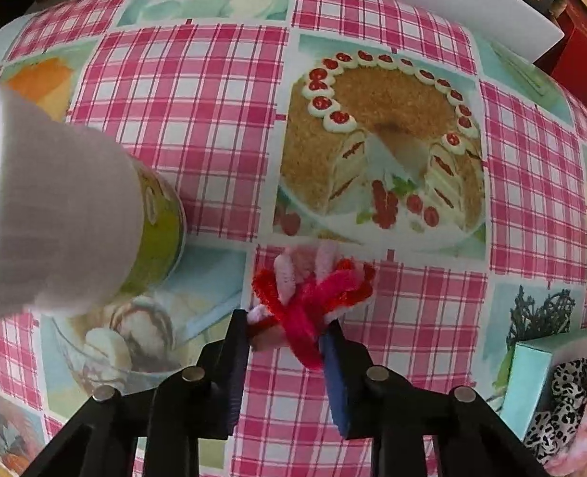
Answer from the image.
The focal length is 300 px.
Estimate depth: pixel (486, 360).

130 mm

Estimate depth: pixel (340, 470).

118 mm

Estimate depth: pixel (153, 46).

131 mm

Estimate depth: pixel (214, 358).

84 mm

